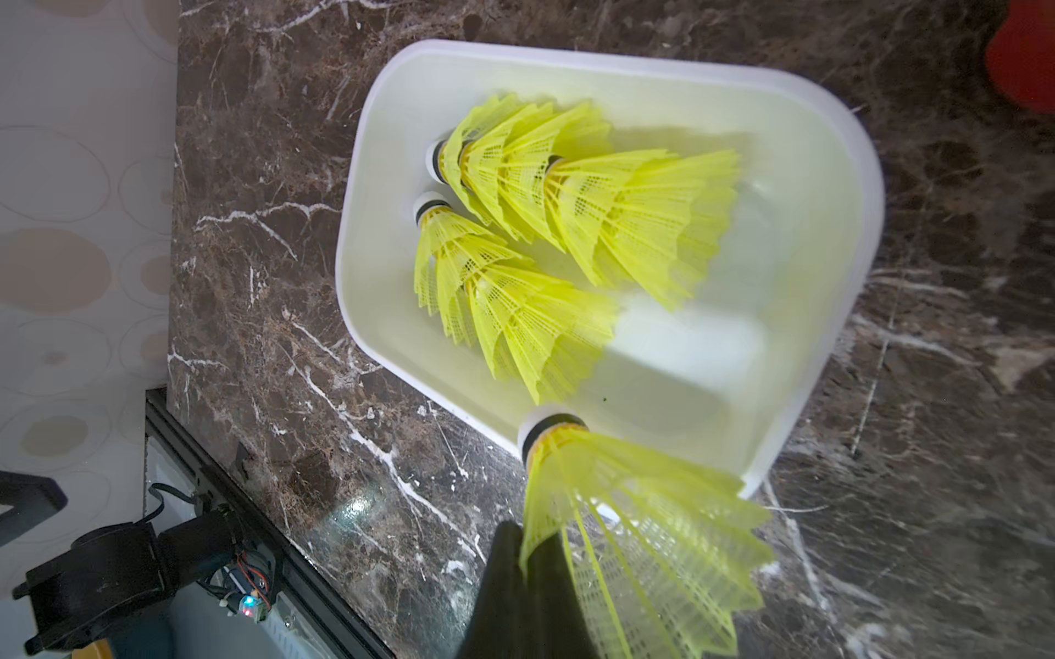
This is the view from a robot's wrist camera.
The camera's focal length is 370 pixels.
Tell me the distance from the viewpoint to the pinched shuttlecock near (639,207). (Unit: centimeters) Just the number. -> 15.2
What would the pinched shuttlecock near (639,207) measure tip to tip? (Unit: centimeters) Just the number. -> 8.2
